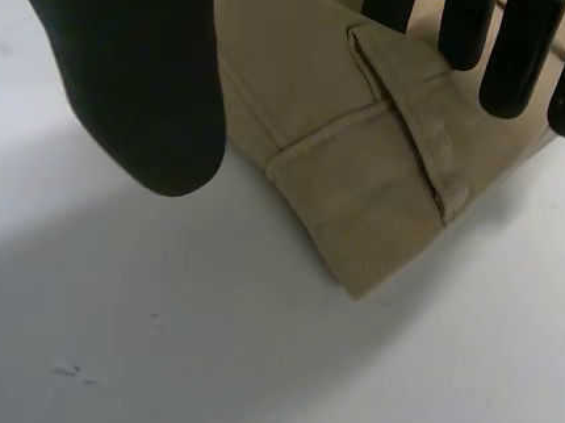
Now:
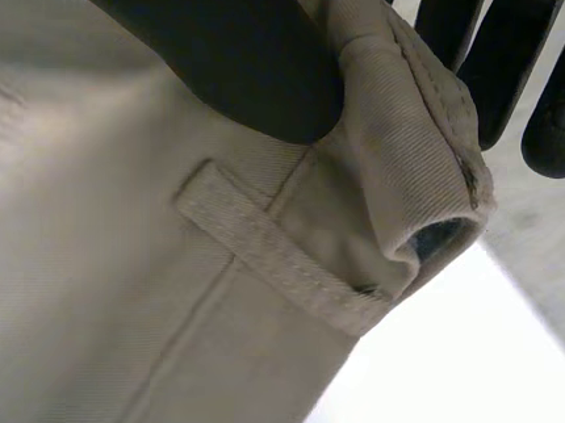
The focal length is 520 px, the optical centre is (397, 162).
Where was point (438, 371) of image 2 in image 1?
out of view
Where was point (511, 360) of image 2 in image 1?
out of view
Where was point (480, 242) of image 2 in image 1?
out of view
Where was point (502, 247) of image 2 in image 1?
out of view
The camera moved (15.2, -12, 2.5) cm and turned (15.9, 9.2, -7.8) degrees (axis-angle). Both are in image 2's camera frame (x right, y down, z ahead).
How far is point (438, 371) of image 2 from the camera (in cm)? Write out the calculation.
Match in image 1: out of view, so can't triangulate
Estimated depth ≈ 45.1 cm
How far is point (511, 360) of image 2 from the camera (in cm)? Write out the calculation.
Match in image 1: out of view, so can't triangulate
Estimated depth ≈ 54.6 cm
